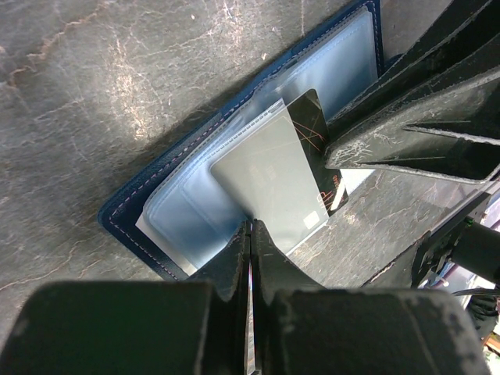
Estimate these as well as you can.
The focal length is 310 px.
- In this photo, which way must the card holder at column 313, row 62 travel vertically to reach the grey credit card: up or down?
- down
- Would the gripper fingertips undershoot the card holder at column 313, row 62 given a forward move of 10 cm? (yes/no)
- no
- Tell me: which way should the gripper move sideways to avoid the card holder at column 313, row 62, left or right?
- left
